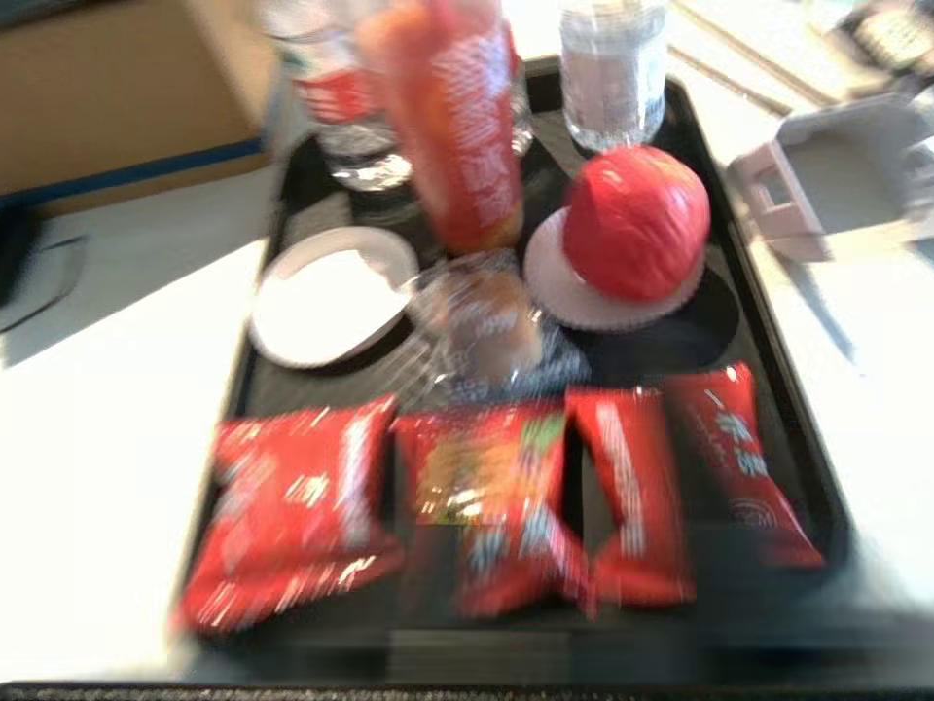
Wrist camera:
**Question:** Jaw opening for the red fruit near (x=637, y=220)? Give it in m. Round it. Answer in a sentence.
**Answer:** The width of the red fruit near (x=637, y=220) is 0.07 metres.

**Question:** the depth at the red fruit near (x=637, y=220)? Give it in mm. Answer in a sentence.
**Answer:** The z-distance from the camera to the red fruit near (x=637, y=220) is 300 millimetres.

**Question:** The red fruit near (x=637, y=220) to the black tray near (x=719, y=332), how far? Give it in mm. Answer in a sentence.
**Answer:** A straight line from the red fruit near (x=637, y=220) to the black tray near (x=719, y=332) would be 87 millimetres long.

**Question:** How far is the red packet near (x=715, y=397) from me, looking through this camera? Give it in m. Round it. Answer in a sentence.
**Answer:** The estimated depth of the red packet near (x=715, y=397) from the camera is 0.31 metres.

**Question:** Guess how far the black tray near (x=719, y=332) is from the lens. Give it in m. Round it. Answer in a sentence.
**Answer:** Looking through the camera, the black tray near (x=719, y=332) is about 0.34 metres away.

